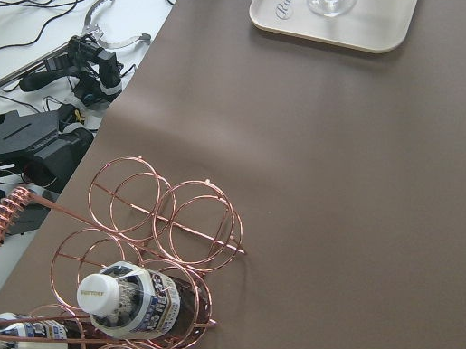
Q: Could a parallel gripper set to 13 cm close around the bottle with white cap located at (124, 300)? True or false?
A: true
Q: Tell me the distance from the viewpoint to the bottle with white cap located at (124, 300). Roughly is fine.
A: Approximately 34 cm.
